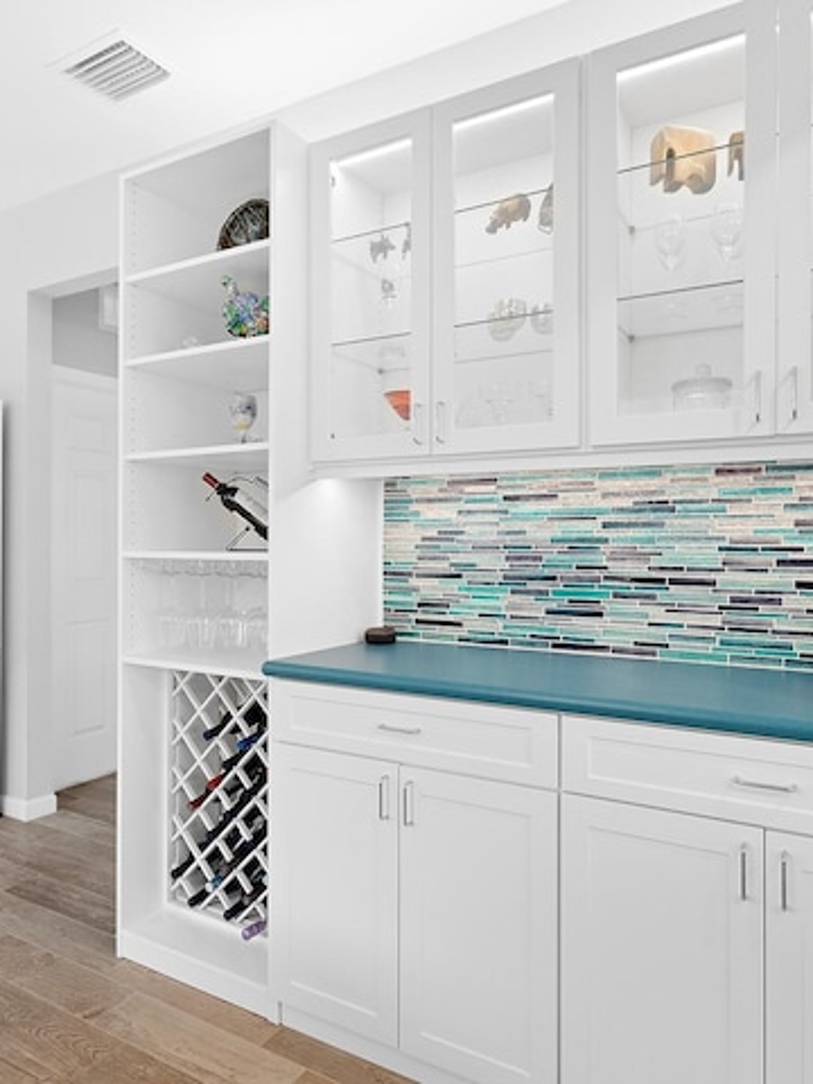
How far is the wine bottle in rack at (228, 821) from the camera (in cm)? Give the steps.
Edge pixels: (199, 848), (256, 803)
Actual size ≈ 22.7 cm
Size in the image = √((256 − 199)² + (848 − 803)²) = 73 px
Focal length ≈ 790 px
Distance = focal length × actual size / size in the image = 790 × 22.7 / 73 = 245.7 cm
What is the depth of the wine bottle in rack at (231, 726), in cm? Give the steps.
Edge pixels: (201, 734), (266, 713)
Actual size ≈ 21.5 cm
Size in the image = √((266 − 201)² + (734 − 713)²) = 68 px
Distance = focal length × actual size / size in the image = 790 × 21.5 / 68 = 249.8 cm
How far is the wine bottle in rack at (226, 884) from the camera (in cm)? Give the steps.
Edge pixels: (187, 899), (265, 873)
Actual size ≈ 26.1 cm
Size in the image = √((265 − 187)² + (899 − 873)²) = 82 px
Distance = focal length × actual size / size in the image = 790 × 26.1 / 82 = 251.5 cm
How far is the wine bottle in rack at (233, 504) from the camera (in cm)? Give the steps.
Edge pixels: (236, 477), (236, 550)
Actual size ≈ 23.8 cm
Size in the image = 550 − 477 = 73 px
Distance = focal length × actual size / size in the image = 790 × 23.8 / 73 = 257.6 cm
